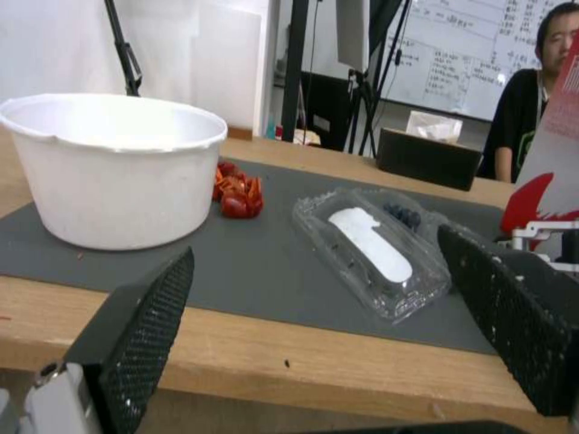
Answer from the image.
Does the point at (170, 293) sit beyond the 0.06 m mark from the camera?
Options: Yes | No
Yes
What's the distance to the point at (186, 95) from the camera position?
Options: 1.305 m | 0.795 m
0.795 m
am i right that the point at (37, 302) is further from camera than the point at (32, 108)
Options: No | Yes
No
